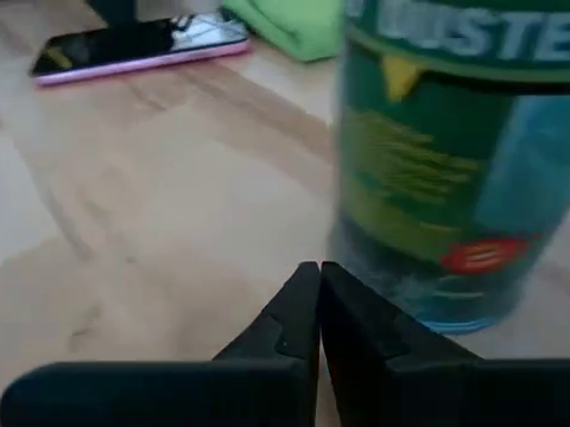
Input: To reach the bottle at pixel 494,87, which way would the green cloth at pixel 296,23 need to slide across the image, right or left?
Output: right
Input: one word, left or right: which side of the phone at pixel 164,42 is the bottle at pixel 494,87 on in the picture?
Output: right
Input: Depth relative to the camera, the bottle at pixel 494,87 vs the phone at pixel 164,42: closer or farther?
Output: closer
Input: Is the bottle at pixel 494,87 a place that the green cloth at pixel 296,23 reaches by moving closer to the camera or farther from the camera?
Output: closer
